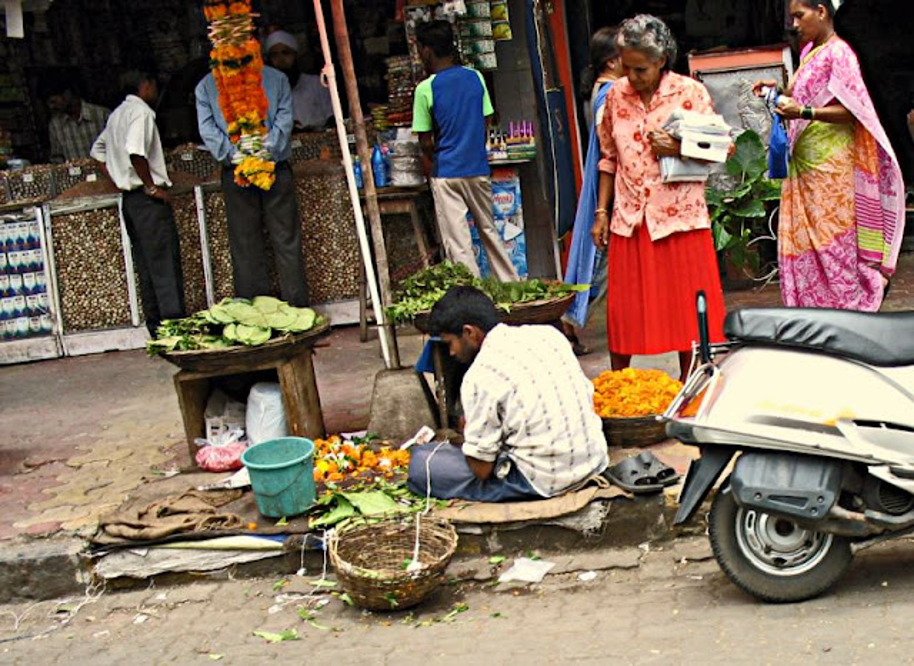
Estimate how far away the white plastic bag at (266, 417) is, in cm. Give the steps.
Endpoints: (265, 382), (265, 441)
True span ≈ 30.7 cm
Span in the image = 441 - 382 = 59 px
Focal length ≈ 1250 px
Depth = focal length · true span / span in the image = 1250 · 30.7 / 59 = 650.4 cm
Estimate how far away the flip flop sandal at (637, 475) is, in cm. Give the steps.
Endpoints: (605, 470), (662, 469)
True span ≈ 24.8 cm
Span in the image = √((662 - 605)² + (470 - 469)²) = 57 px
Depth = focal length · true span / span in the image = 1250 · 24.8 / 57 = 543.9 cm
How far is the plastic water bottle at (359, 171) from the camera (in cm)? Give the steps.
Endpoints: (355, 156), (361, 189)
True span ≈ 24.7 cm
Span in the image = √((361 - 355)² + (189 - 156)²) = 34 px
Depth = focal length · true span / span in the image = 1250 · 24.7 / 34 = 908.1 cm
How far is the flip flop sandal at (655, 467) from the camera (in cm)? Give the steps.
Endpoints: (636, 481), (678, 481)
True span ≈ 18.3 cm
Span in the image = 678 - 636 = 42 px
Depth = focal length · true span / span in the image = 1250 · 18.3 / 42 = 544.6 cm
